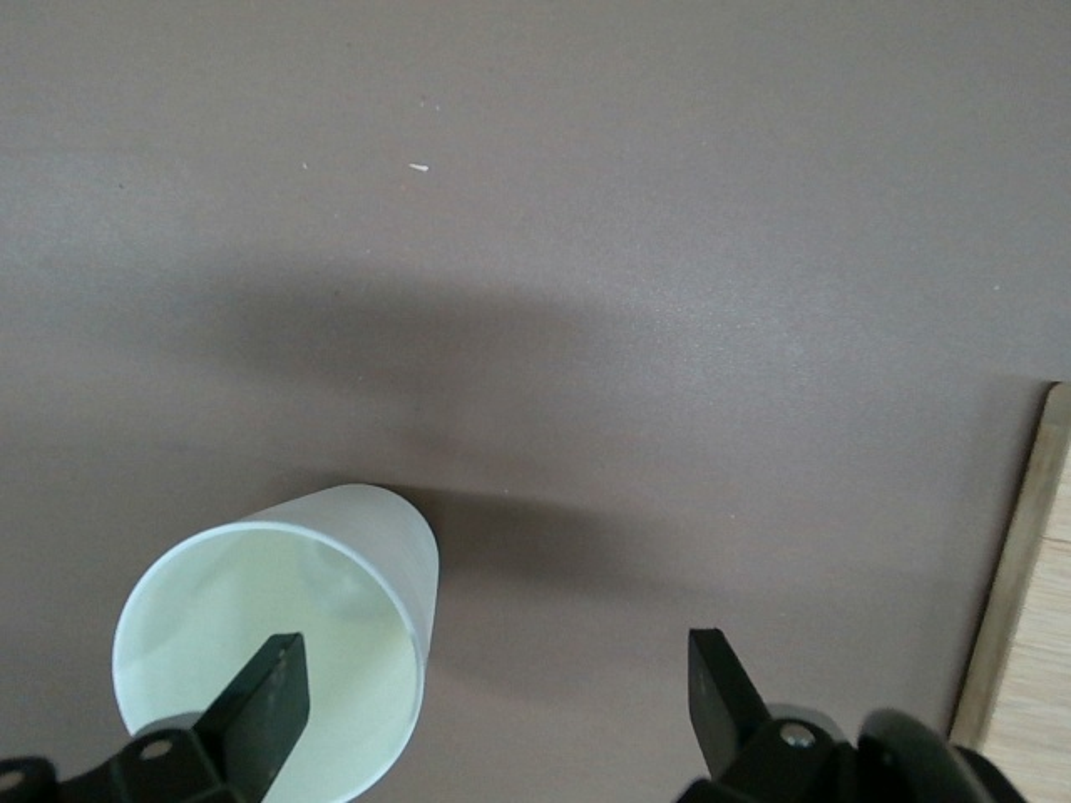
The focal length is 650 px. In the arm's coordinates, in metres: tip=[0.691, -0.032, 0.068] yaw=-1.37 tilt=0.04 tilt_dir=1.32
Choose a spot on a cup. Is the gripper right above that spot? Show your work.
Cup: pixel (228, 594)
Spot straight below the gripper: (514, 551)
Error right in the picture ≈ -0.085 m
Error up in the picture ≈ -0.001 m
Picture right, in the arm's axes = (cos(yaw), sin(yaw)) = (cos(-1.37), sin(-1.37)) = (0.199, -0.980)
Picture up, in the arm's axes = (-sin(yaw), cos(yaw)) = (0.980, 0.199)
Move = error right × picture right + error up × picture up = -0.085 × (0.199, -0.980) + (-0.001) × (0.980, 0.199) = (-0.018, 0.083) m
Goal = tip + move = (0.691, -0.032) + (-0.018, 0.083) = (0.673, 0.051) m
Length of the move = √((-0.018)² + 0.083²) = 0.085 m
Lined up (within 0.02 m)? 0.085 ≥ 0.02, so no
